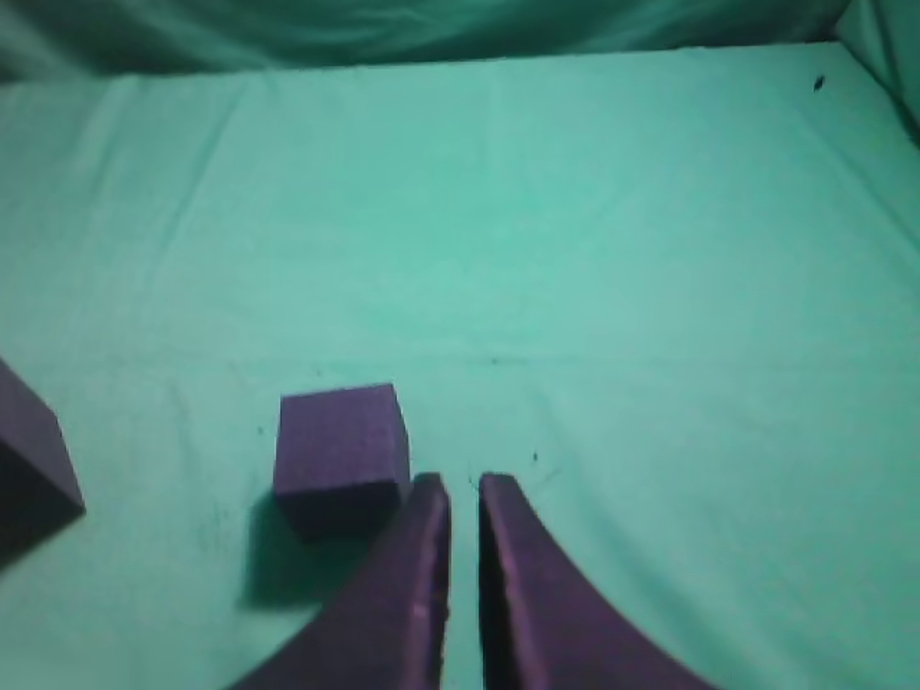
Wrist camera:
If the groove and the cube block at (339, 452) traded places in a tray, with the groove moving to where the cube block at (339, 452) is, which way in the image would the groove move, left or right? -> right
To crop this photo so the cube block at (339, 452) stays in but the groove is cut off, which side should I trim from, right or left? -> left
